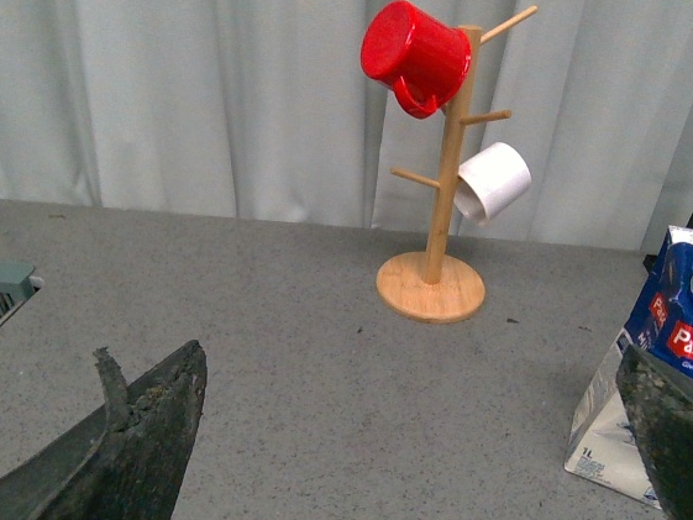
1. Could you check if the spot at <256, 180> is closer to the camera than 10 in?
no
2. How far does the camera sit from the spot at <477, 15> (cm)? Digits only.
57.1
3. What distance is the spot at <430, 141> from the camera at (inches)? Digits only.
24.9
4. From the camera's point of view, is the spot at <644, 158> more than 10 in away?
yes
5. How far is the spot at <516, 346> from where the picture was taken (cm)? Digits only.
51.6
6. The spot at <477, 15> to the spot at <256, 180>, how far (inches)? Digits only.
13.9
